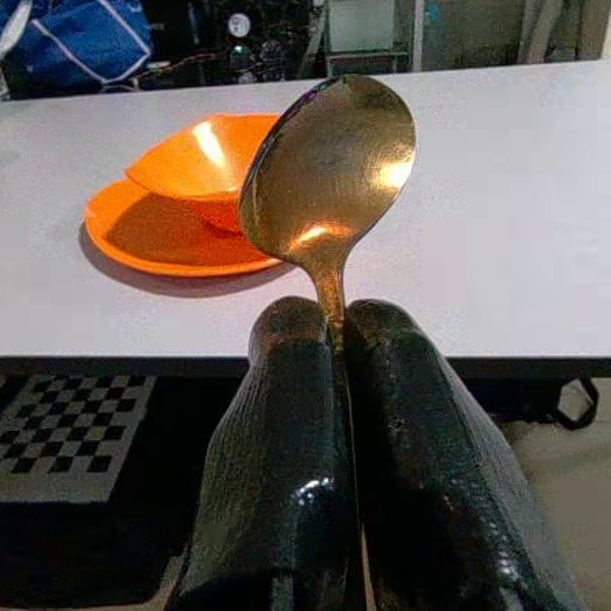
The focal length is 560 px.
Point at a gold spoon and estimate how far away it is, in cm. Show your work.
Position in the image: (327, 171)
Endpoints: (287, 262), (372, 78)
Size in pixels = √((372 − 287)² + (262 − 78)²) = 203 px
Real size ≈ 4.5 cm
Distance = focal length × real size / size in pixels = 560 × 4.5 / 203 = 12.4 cm
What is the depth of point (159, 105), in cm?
82.0
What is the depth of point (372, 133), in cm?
12.1
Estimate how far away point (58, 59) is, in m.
1.00
